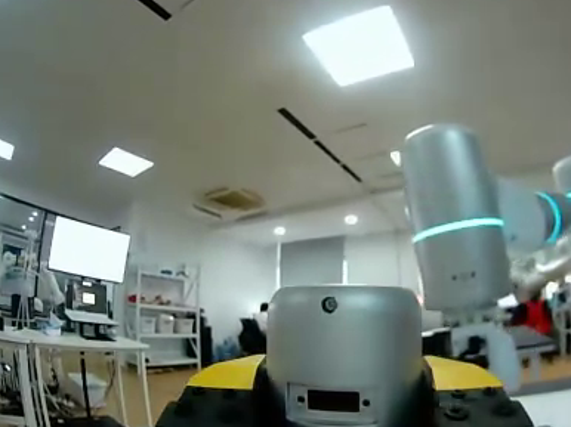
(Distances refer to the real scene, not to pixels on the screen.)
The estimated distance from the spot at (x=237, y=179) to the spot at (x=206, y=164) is fifty centimetres.
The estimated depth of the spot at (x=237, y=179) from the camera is three hundred ninety-eight centimetres.
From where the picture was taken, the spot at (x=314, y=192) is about four hundred thirty-two centimetres away.
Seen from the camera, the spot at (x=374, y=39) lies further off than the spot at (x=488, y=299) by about one hundred forty-nine centimetres.
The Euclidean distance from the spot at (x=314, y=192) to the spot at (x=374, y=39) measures two hundred seventy-three centimetres.
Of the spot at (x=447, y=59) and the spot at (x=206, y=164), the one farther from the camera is the spot at (x=206, y=164).
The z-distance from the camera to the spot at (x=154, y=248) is four hundred seventy-seven centimetres.
